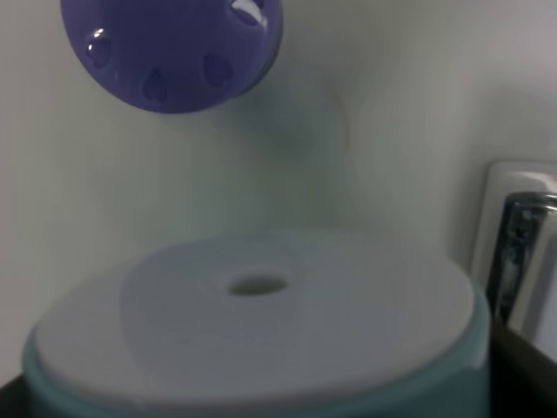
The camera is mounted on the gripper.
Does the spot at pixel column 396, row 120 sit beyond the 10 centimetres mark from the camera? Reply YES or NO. YES
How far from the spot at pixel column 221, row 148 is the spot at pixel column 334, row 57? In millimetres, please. 60 millimetres
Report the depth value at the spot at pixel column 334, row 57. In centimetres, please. 21 centimetres
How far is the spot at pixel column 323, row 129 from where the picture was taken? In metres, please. 0.22 metres
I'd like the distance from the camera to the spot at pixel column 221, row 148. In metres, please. 0.23 metres
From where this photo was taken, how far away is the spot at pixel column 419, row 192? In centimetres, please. 22 centimetres
